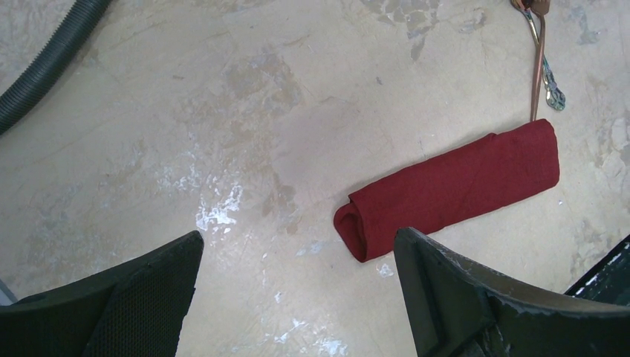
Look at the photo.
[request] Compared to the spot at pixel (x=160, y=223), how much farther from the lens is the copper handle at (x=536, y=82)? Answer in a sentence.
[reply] It's 5.7 centimetres farther away.
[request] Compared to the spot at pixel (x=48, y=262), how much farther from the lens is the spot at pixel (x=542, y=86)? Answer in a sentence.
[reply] It's 7.2 centimetres farther away.
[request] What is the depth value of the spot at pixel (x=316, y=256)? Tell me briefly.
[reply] Maybe 38.1 centimetres.
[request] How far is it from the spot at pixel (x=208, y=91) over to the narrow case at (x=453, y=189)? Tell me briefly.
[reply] About 30.8 centimetres apart.
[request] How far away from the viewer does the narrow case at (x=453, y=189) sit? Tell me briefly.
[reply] About 37.3 centimetres from the camera.
